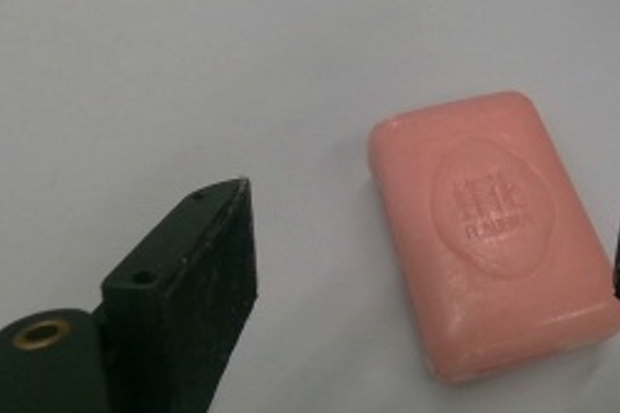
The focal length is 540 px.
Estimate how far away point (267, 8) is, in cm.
22.3
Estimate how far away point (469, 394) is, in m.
0.15
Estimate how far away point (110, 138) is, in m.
0.20
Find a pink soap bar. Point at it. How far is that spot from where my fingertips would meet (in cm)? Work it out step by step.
Where the fingertips would meet: pixel (424, 217), depth ~ 11.4 cm
Pink soap bar: pixel (504, 262), depth ~ 13.9 cm
Forward = object depth - fingertip depth = 13.9 - 11.4 = 2.5 cm
Right of the fingertips ~ 2.3 cm
Down from the fingertips ~ 1.3 cm
Distance = sqrt(forward**2 + right**2 + down**2) = sqrt(2.5**2 + 2.3**2 + 1.3**2) = 3.6 cm
